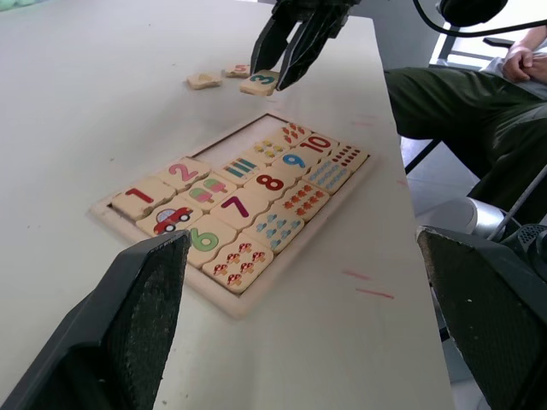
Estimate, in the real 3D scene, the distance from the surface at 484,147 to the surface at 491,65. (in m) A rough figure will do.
~0.30 m
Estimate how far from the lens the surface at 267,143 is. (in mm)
~301 mm
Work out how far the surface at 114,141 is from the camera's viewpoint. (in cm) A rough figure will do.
~29 cm
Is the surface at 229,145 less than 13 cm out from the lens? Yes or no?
no
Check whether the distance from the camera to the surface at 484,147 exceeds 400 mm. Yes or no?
yes
